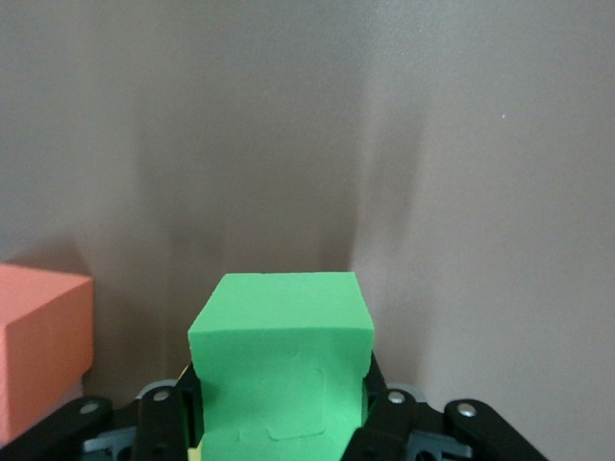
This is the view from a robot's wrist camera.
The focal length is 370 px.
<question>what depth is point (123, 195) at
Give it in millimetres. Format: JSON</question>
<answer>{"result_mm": 205}</answer>
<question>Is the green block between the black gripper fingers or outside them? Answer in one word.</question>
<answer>Between</answer>
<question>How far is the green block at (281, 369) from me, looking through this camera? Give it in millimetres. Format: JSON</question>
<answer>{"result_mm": 123}</answer>
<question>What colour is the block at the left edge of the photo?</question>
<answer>The block at the left edge is orange.</answer>
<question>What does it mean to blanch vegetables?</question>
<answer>Boil briefly, then cool quickly</answer>
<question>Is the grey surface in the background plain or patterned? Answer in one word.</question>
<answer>Plain</answer>
